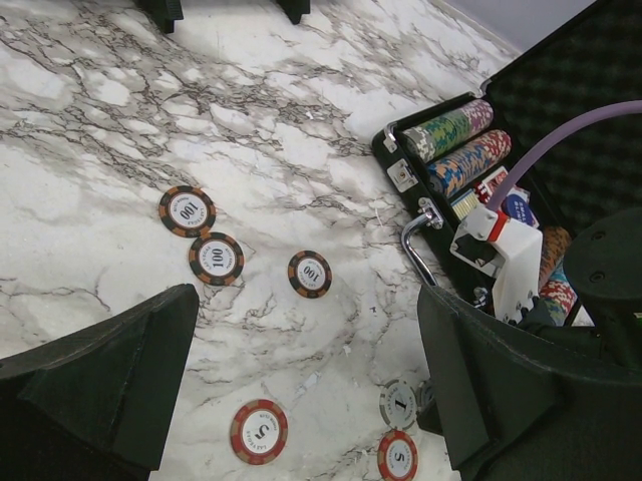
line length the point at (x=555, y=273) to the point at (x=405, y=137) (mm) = 255
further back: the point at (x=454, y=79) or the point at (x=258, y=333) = point at (x=454, y=79)
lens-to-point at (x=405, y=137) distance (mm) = 386
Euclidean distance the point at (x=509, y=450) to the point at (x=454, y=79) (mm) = 584
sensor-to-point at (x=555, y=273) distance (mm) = 468
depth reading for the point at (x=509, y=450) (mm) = 78
